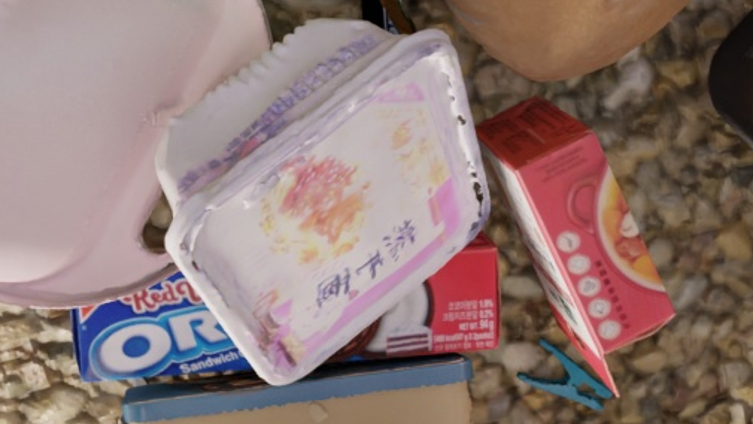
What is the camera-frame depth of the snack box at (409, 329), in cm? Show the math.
Edge pixels: (70, 332), (500, 291)
Real span across the view ≈ 21.7 cm
Apparent span = √((500 - 70)² + (332 - 291)²) = 432 px
Focal length ≈ 1370 px
Distance = focal length × real span / apparent span = 1370 × 21.7 / 432 = 68.8 cm
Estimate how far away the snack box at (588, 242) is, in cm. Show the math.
Edge pixels: (498, 114), (617, 389)
Real span across the view ≈ 15.0 cm
Apparent span = √((617 - 498)² + (389 - 114)²) = 300 px
Distance = focal length × real span / apparent span = 1370 × 15.0 / 300 = 68.5 cm
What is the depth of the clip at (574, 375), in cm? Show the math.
Edge pixels: (516, 375), (613, 396)
Real span across the view ≈ 5.5 cm
Apparent span = √((613 - 516)² + (396 - 375)²) = 99 px
Distance = focal length × real span / apparent span = 1370 × 5.5 / 99 = 76.1 cm
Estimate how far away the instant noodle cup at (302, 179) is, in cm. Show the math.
Edge pixels: (173, 262), (457, 52)
Real span across the view ≈ 15.3 cm
Apparent span = √((457 - 173)² + (262 - 52)²) = 353 px
Distance = focal length × real span / apparent span = 1370 × 15.3 / 353 = 59.4 cm
